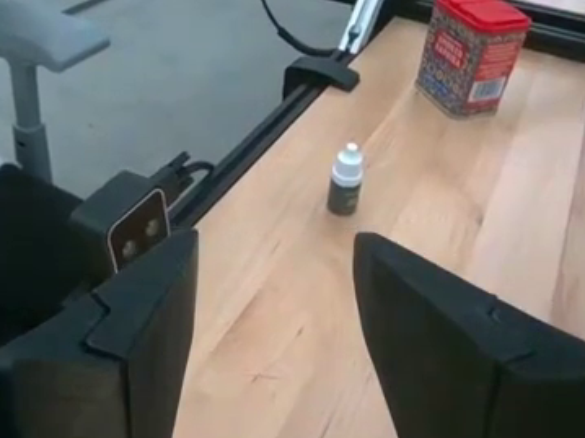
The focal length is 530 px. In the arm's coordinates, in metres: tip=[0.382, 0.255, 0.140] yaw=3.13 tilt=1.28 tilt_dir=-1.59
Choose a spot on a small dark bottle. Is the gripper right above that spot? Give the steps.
Small dark bottle: pixel (346, 181)
Going straight down, the gripper lands: below the picture
Offset right in the picture ≈ 0.057 m
Offset up in the picture ≈ 0.170 m
Picture right, in the arm's axes = (cos(yaw), sin(yaw)) = (cos(3.13), sin(3.13)) = (-1.000, 0.012)
Picture up, in the arm's axes = (-sin(yaw), cos(yaw)) = (-0.012, -1.000)
Move = offset right · picture right + offset up · picture up = 0.057 · (-1.000, 0.012) + 0.170 · (-0.012, -1.000) = (-0.059, -0.169) m
Goal = tip + move = (0.382, 0.255) + (-0.059, -0.169) = (0.323, 0.086) m
Length of the move = √((-0.059)² + (-0.169)²) = 0.179 m
Lined up (within 0.02 m)? 0.179 ≥ 0.02, so no
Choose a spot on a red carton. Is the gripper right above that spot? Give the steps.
Red carton: pixel (473, 54)
Going straight down, the gripper lands: below the picture
Offset right in the picture ≈ 0.165 m
Offset up in the picture ≈ 0.279 m
Picture right, in the arm's axes = (cos(yaw), sin(yaw)) = (cos(3.13), sin(3.13)) = (-1.000, 0.012)
Picture up, in the arm's axes = (-sin(yaw), cos(yaw)) = (-0.012, -1.000)
Move = offset right · picture right + offset up · picture up = 0.165 · (-1.000, 0.012) + 0.279 · (-0.012, -1.000) = (-0.168, -0.277) m
Goal = tip + move = (0.382, 0.255) + (-0.168, -0.277) = (0.214, -0.022) m
Length of the move = √((-0.168)² + (-0.277)²) = 0.324 m
Lined up (within 0.02 m)? 0.324 ≥ 0.02, so no
